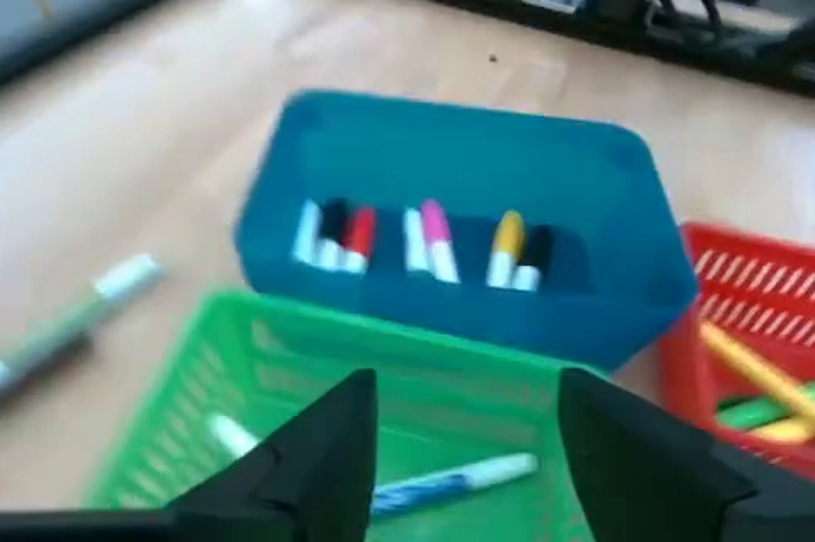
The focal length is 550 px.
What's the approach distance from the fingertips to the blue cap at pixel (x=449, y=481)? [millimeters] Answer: 81 mm forward.
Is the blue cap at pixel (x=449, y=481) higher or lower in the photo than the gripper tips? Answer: In the photo, the blue cap at pixel (x=449, y=481) appears lower than the gripper tips.
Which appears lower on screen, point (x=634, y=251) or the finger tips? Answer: The finger tips are lower in the image.
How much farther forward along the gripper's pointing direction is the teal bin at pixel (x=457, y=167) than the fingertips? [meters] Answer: It's 0.209 m.
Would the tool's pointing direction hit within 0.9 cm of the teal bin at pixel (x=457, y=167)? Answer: Nope.
